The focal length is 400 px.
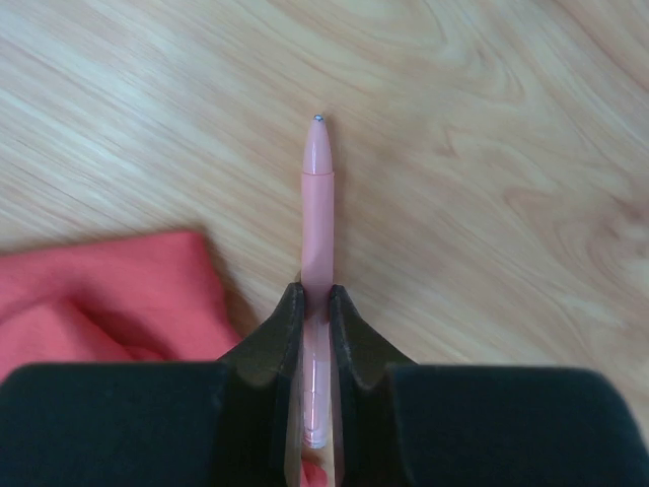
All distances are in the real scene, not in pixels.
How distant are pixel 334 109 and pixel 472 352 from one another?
0.12m

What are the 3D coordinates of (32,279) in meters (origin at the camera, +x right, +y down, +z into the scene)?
(-0.096, 0.013, 0.130)

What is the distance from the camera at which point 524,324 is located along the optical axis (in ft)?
0.53

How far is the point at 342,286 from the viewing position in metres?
0.14

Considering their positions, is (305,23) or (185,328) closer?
(305,23)

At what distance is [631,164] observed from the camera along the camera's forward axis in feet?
0.45

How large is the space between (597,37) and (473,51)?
0.04 m

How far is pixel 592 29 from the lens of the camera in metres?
0.12

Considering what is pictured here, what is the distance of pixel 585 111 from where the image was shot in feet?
0.42

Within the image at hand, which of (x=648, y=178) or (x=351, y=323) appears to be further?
(x=648, y=178)

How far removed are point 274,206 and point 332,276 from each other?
32mm

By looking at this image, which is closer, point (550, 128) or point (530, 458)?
point (530, 458)

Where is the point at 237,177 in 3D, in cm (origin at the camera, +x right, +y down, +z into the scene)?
(-2.8, -2.2, 13.4)

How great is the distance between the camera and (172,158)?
0.13 metres

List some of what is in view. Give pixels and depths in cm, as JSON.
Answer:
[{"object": "pink pen", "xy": [320, 204], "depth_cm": 12.7}]

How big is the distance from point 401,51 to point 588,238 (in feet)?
0.33

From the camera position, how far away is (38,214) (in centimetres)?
13.7

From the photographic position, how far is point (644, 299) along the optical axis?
0.16m
